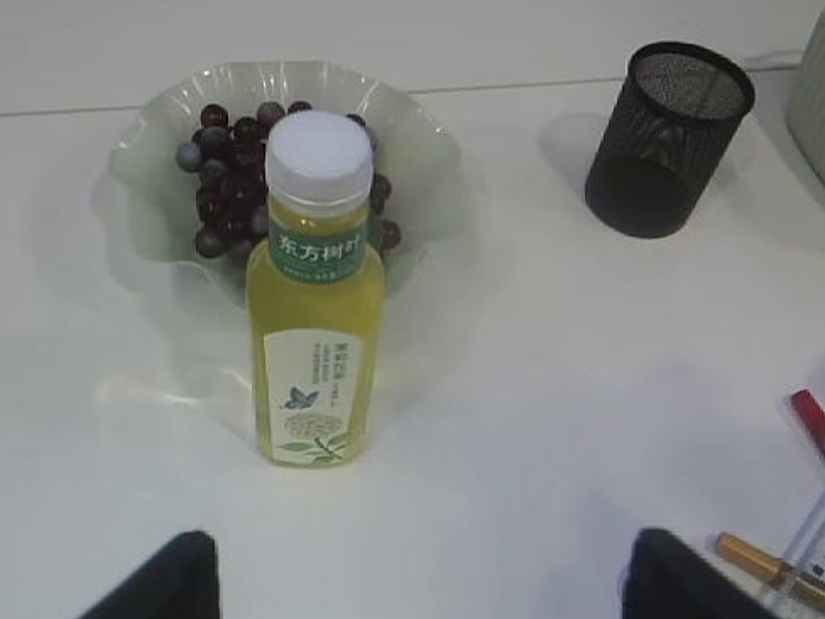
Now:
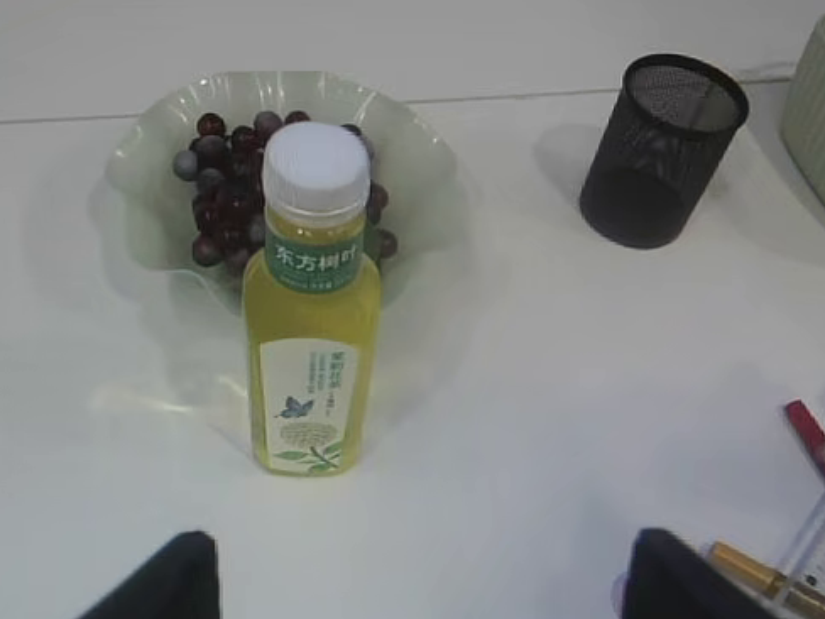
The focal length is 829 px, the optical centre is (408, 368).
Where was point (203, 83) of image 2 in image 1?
[206, 74]
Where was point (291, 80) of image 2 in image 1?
[294, 70]
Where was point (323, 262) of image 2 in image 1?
[327, 253]
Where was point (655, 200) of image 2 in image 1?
[660, 189]
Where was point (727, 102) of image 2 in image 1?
[733, 89]
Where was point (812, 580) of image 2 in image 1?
[818, 570]
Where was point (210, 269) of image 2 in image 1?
[213, 261]
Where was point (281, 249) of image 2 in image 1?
[284, 239]
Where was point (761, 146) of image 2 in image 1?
[767, 133]
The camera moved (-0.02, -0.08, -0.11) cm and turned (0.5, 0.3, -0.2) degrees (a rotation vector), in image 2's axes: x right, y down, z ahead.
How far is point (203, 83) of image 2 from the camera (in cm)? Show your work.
In image 1: (206, 74)
Lens distortion: small
Without the rotation = (206, 74) rotated by (-0.5, -0.3, 0.2) degrees = (203, 81)
Shift in y = 81 - 83 = -2 px, too small to triangulate
Depth by eye ≈ 56.1 cm
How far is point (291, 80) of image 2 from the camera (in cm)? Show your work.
In image 1: (294, 70)
Lens distortion: small
Without the rotation = (294, 70) rotated by (-0.5, -0.3, 0.2) degrees = (291, 78)
Shift in y = 78 - 80 = -2 px, too small to triangulate
Depth by eye ≈ 58.1 cm
